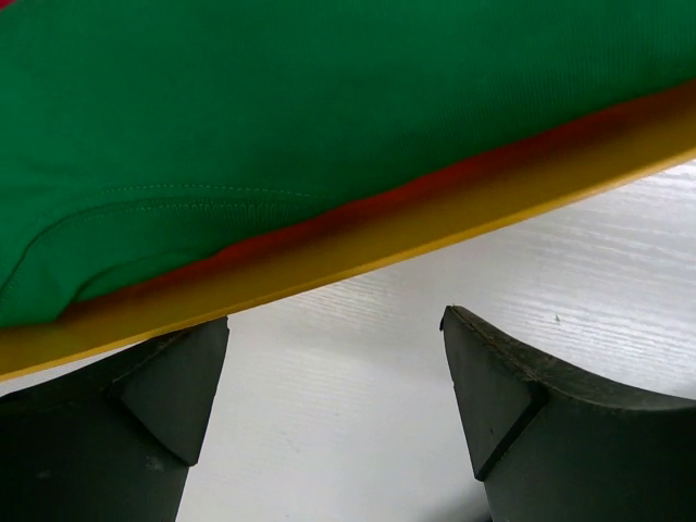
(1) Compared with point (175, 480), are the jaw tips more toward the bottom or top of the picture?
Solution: top
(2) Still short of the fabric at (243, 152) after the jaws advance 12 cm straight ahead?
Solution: no
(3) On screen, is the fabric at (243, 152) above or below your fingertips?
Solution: above
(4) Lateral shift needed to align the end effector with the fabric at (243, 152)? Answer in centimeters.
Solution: 3.4 cm left
